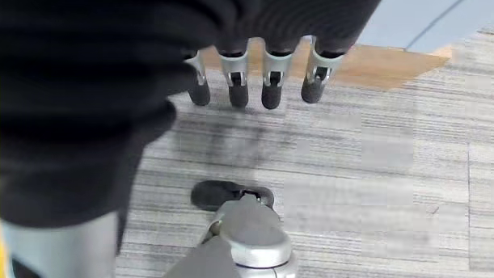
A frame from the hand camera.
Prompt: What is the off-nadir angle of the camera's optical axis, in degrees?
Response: 8 deg

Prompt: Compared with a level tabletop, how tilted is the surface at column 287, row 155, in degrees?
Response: 0 deg

